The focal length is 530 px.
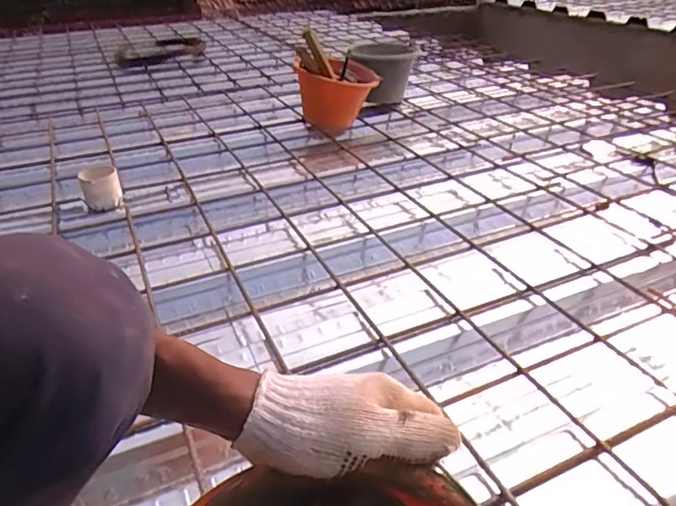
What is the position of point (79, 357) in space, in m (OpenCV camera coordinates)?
(-0.127, 0.051, 0.258)

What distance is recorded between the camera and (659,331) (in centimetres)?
82.9

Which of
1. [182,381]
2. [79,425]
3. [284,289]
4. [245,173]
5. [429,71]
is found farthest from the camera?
[429,71]

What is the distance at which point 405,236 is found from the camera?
1144 millimetres

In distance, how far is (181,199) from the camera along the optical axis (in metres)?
1.245

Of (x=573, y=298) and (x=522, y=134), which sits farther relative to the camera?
(x=522, y=134)

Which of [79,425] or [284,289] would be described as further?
[284,289]

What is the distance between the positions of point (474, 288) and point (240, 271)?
446 mm

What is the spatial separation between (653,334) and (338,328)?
1.637 feet

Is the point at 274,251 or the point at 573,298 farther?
the point at 274,251

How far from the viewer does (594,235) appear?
109.9 centimetres

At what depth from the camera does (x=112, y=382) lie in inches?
10.79

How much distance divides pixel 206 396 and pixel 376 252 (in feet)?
2.465

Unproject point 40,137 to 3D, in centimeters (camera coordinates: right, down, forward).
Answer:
(-91.6, -35.7, 161.4)

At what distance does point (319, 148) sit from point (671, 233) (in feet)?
3.060

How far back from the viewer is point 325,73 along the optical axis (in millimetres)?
1527

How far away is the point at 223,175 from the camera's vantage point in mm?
1385

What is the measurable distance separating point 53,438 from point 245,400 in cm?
11.4

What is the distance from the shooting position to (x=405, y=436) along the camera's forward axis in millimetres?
335

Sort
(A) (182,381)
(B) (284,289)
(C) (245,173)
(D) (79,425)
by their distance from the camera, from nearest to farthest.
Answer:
(D) (79,425), (A) (182,381), (B) (284,289), (C) (245,173)

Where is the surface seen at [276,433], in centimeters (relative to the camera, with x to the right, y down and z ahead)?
(-3.8, 11.2, 32.6)

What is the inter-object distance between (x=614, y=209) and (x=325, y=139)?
0.843 meters

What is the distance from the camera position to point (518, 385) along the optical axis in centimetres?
78.2
